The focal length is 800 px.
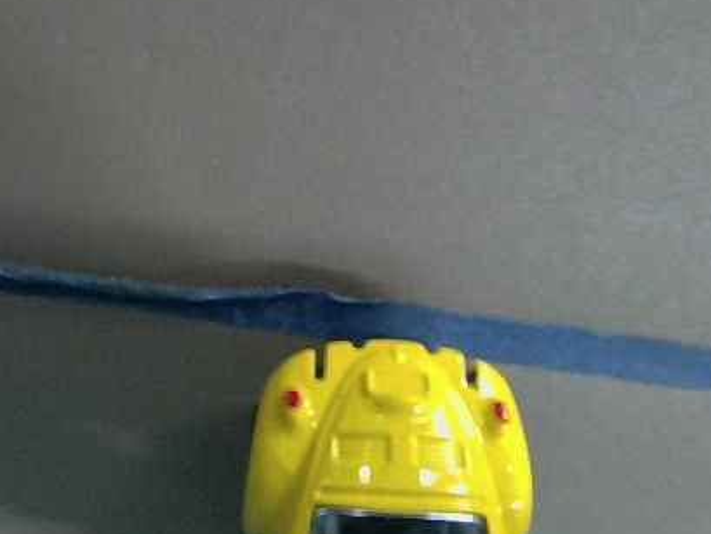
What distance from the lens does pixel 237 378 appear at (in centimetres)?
15.8

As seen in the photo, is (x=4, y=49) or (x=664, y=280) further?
(x=664, y=280)

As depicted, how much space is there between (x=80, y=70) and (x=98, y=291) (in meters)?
0.041

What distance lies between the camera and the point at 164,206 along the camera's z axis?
5.68 inches

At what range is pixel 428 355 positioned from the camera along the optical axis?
127 mm

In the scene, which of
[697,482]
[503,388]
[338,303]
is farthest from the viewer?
[697,482]

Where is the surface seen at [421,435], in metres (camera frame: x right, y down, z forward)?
(0.009, 0.024, 0.116)

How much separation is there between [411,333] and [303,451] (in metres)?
0.045

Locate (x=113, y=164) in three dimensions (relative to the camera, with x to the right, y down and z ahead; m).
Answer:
(-0.043, -0.018, 0.141)

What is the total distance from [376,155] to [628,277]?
5.4 centimetres

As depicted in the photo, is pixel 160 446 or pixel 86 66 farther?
pixel 160 446

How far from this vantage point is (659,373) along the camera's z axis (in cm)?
16.5

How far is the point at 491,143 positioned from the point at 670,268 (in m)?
0.043

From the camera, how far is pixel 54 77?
13.4 cm

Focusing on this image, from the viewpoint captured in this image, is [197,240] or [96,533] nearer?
[197,240]

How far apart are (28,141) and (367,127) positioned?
0.060m

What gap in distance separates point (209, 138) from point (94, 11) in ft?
0.095

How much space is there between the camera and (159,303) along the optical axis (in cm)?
15.1

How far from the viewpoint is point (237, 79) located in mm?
137

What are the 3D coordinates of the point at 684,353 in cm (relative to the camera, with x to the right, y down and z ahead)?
(6.4, 1.7, 16.4)

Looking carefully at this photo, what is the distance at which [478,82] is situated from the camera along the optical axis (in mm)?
142

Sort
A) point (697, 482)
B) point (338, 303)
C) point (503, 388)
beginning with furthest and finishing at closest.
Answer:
point (697, 482)
point (338, 303)
point (503, 388)

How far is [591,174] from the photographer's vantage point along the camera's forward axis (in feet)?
0.490
